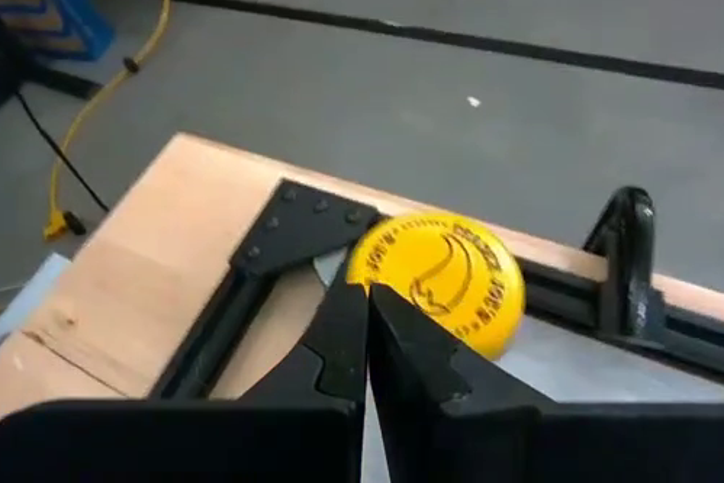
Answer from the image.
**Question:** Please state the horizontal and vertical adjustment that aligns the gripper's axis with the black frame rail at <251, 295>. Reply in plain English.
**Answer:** To center the black frame rail at <251, 295> on the tool axis, the gripper moves 2.0 inches to the left and 2.4 inches down.

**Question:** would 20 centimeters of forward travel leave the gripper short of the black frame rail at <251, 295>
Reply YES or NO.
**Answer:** NO

